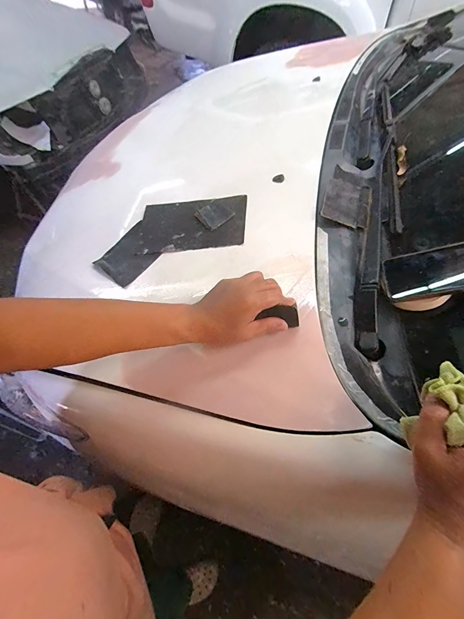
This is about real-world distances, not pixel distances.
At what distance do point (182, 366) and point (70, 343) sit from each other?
6.31 inches

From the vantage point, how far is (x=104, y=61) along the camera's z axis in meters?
2.160

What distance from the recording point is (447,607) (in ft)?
0.775

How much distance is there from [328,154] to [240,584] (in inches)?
60.24

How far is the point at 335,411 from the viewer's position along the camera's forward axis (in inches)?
14.49

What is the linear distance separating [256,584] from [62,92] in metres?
2.788

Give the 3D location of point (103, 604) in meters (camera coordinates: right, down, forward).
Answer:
(-0.148, 0.338, 0.336)

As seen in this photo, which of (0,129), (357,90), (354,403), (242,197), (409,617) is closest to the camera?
(409,617)

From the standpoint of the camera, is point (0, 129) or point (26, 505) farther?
point (0, 129)

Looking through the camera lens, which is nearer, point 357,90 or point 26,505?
point 26,505

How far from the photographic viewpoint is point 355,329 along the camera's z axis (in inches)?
16.84

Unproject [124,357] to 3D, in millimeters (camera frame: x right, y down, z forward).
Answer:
(-175, 78, 476)

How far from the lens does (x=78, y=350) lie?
13.52 inches

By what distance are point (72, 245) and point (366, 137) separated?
2.671ft

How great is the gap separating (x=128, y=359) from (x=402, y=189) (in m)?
0.586

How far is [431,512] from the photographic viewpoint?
0.267 meters

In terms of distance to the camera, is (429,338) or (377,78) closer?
(429,338)

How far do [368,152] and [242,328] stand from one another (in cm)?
55.3

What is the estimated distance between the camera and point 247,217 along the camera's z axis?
1.864 feet

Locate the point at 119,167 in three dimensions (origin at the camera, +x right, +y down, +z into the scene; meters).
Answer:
(-0.319, -0.401, 0.830)

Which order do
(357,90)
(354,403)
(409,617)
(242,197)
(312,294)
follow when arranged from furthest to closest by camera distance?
(357,90)
(242,197)
(312,294)
(354,403)
(409,617)

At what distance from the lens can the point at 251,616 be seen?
1065 mm

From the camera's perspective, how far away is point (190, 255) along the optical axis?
0.554 meters
